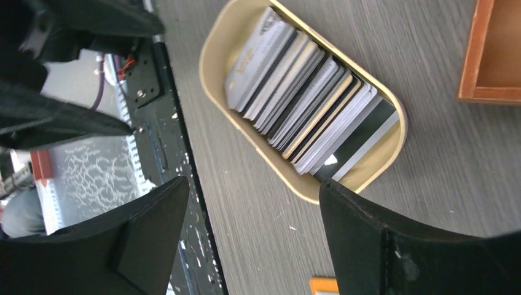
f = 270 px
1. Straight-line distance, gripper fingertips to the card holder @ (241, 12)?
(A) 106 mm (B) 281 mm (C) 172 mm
C
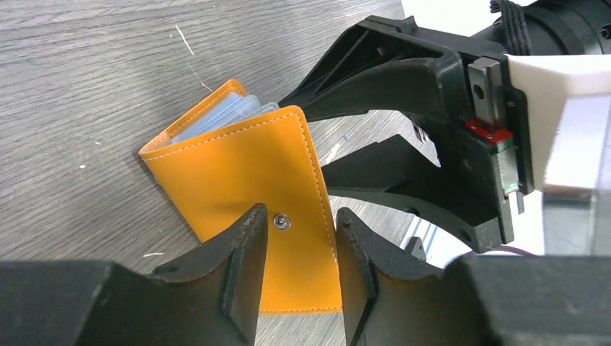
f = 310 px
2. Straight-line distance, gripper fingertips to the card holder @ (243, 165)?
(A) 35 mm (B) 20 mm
A
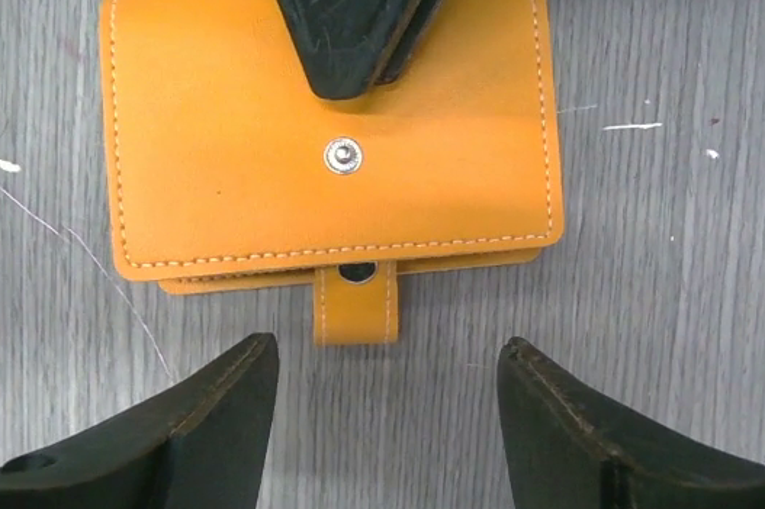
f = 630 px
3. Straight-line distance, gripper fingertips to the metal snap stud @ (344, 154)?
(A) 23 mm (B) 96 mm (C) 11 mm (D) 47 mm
D
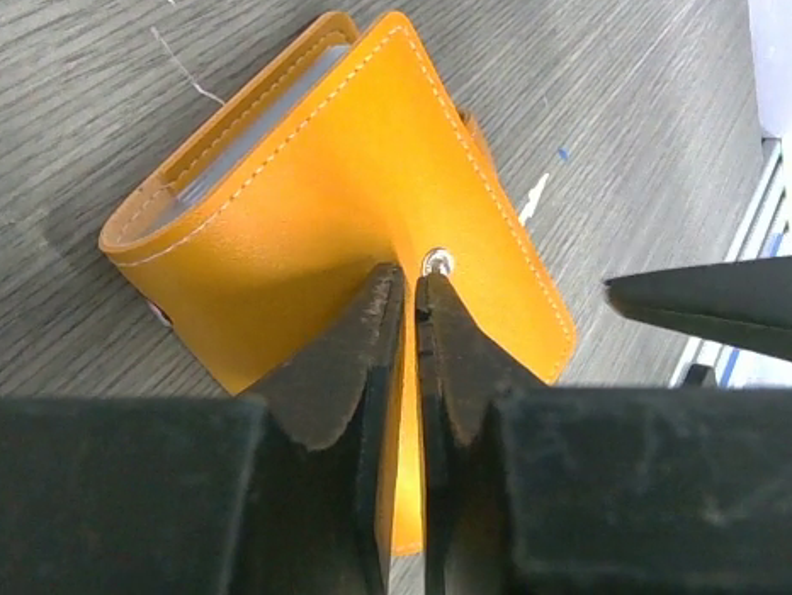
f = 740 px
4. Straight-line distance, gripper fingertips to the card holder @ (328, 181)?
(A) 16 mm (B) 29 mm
B
